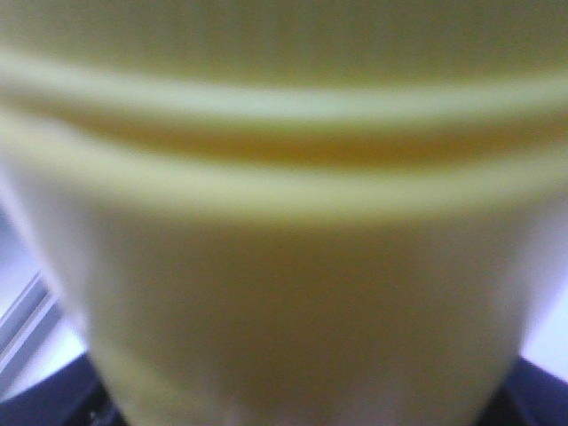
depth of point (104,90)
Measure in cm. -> approx. 16.6 cm
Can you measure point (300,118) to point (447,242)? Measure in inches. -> approx. 2.8 in
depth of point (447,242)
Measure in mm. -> approx. 118 mm
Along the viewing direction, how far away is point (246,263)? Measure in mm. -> approx. 88 mm
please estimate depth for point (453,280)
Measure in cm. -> approx. 10.9 cm
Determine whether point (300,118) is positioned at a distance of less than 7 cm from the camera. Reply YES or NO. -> NO
